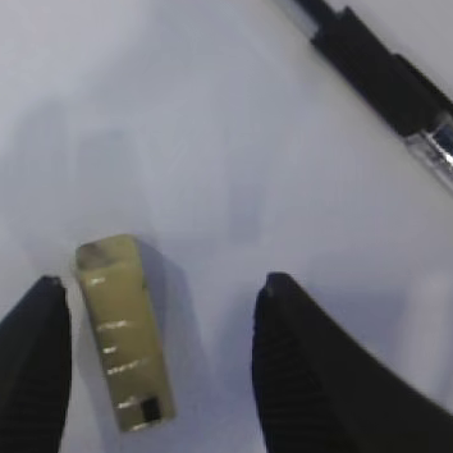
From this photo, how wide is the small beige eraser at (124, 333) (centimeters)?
I'd put it at 1.2 cm.
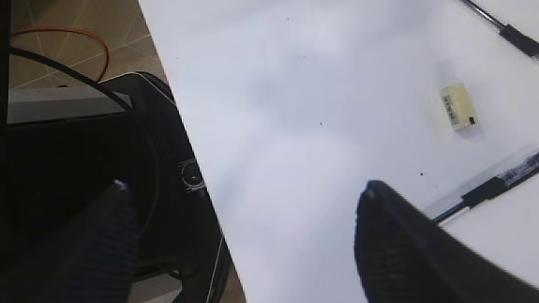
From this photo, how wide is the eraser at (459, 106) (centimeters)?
I'd put it at 2.1 cm.
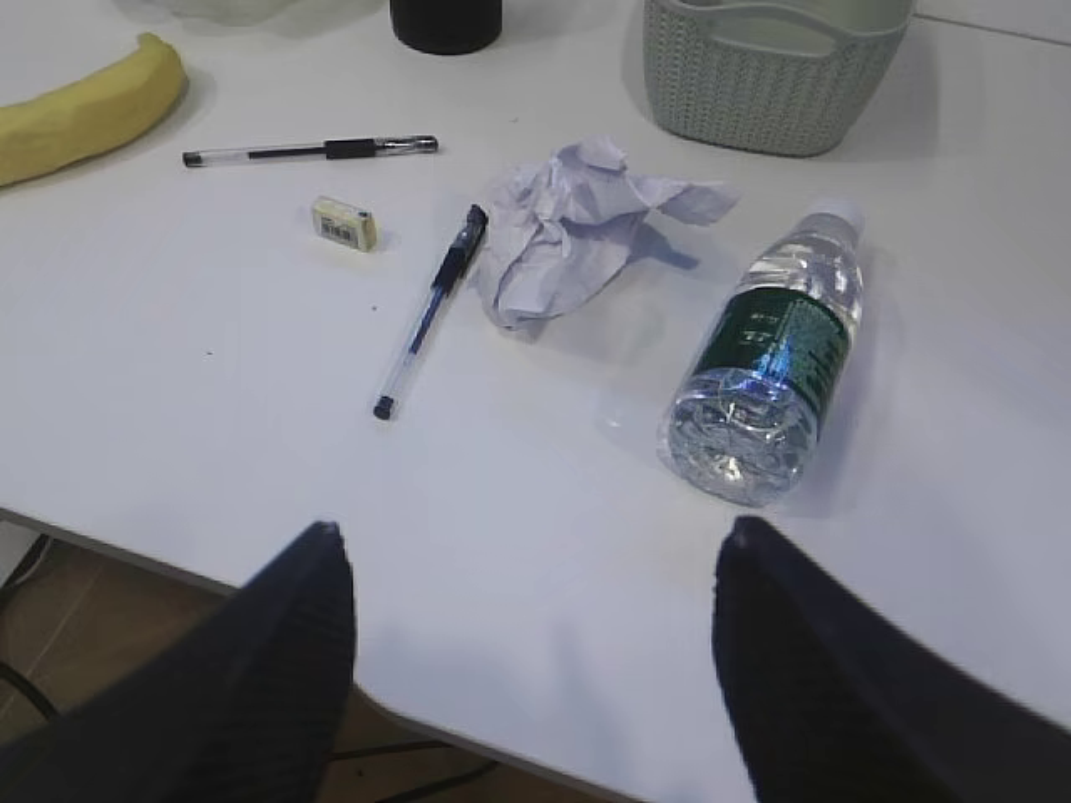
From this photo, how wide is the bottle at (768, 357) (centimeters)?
I'd put it at 5.8 cm.
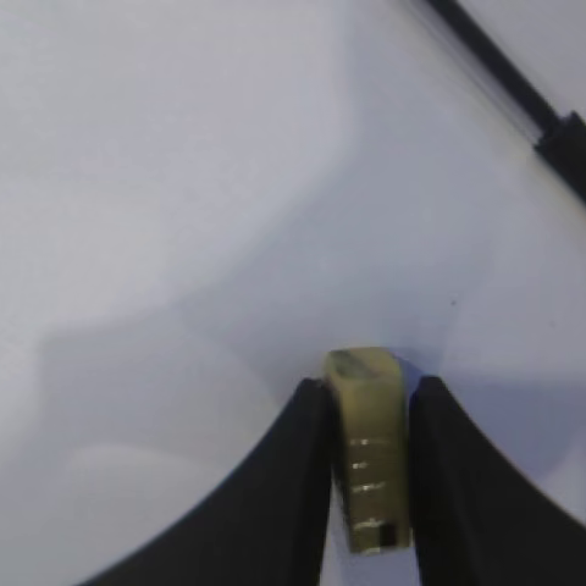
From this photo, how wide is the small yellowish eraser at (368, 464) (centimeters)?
I'd put it at 1.1 cm.
